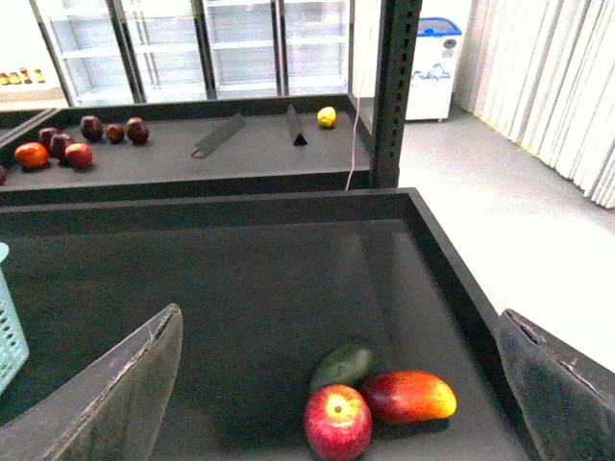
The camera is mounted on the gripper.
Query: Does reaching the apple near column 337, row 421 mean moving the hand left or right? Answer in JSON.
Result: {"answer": "right"}
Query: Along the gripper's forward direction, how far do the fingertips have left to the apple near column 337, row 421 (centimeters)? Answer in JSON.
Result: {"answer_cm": 18.8}
